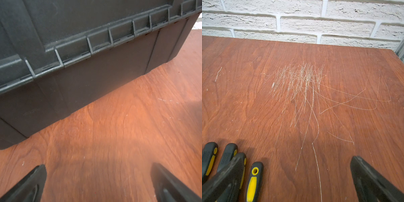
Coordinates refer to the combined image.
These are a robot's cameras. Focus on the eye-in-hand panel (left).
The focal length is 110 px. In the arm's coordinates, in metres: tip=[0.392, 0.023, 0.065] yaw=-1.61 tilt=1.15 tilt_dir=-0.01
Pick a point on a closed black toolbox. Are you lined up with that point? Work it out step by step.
Closed black toolbox: at (62, 52)
Going straight down, the gripper lands at: (103, 177)
Error right in the picture ≈ -0.030 m
Error up in the picture ≈ 0.079 m
Picture right, in the arm's axes = (cos(yaw), sin(yaw)) = (cos(-1.61), sin(-1.61)) = (-0.039, -0.999)
Picture up, in the arm's axes = (-sin(yaw), cos(yaw)) = (0.999, -0.039)
Move = error right * picture right + error up * picture up = -0.030 * (-0.039, -0.999) + 0.079 * (0.999, -0.039) = (0.080, 0.027) m
Goal = tip + move = (0.392, 0.023) + (0.080, 0.027) = (0.472, 0.050) m
Length of the move = sqrt(0.080^2 + 0.027^2) = 0.084 m
Lined up (within 0.02 m)? 0.084 >= 0.02, so no
